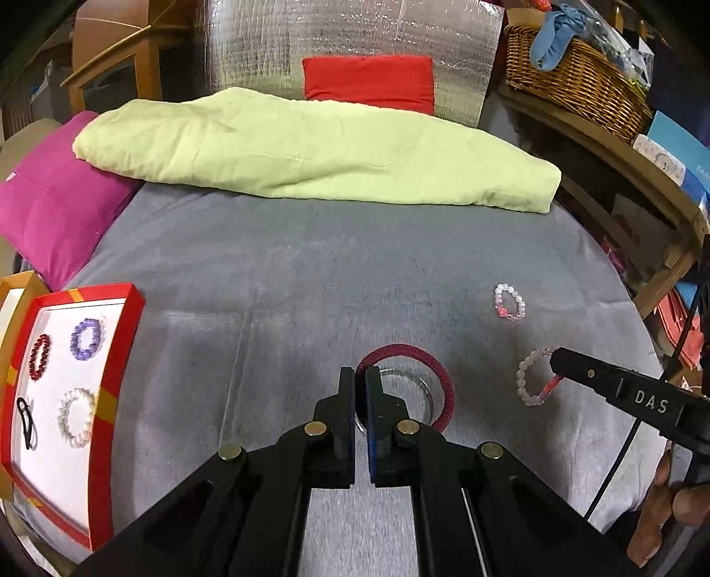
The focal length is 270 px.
### Tell me if the surface at <431, 283> is nearer to the camera than 43 cm. Return a boolean.
True

### Work out how far the red cushion at <371, 82> is from the folded light green blanket at <311, 151>.
54.9 cm.

### How far from the camera would you say the red cushion at <371, 82> is?
62.2 cm.

### Depth check: is the surface at <392, 298> in front of the folded light green blanket at <311, 151> from the camera's point of view? Return a boolean.
True

### Depth check: is the surface at <393, 199> in front of the surface at <427, 340> from the camera's point of view? Return a boolean.
False

### Along the viewing direction, how far away is the surface at <341, 485>?
6.7 cm.

